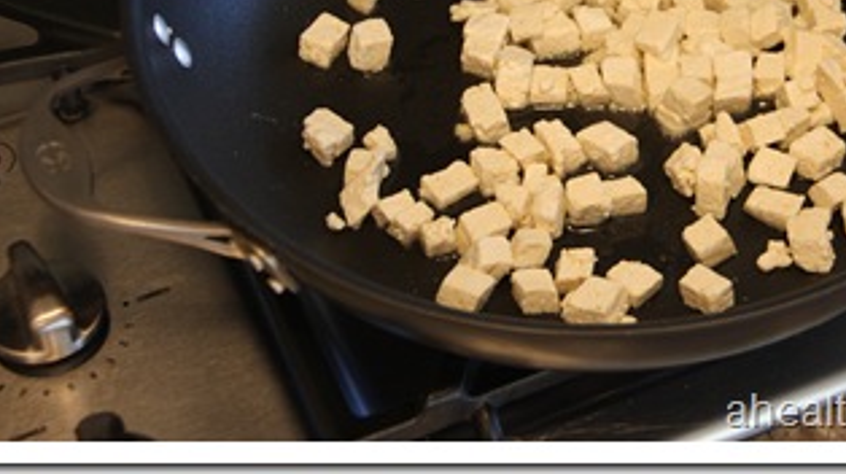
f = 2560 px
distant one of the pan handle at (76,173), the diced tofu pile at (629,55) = diced tofu pile
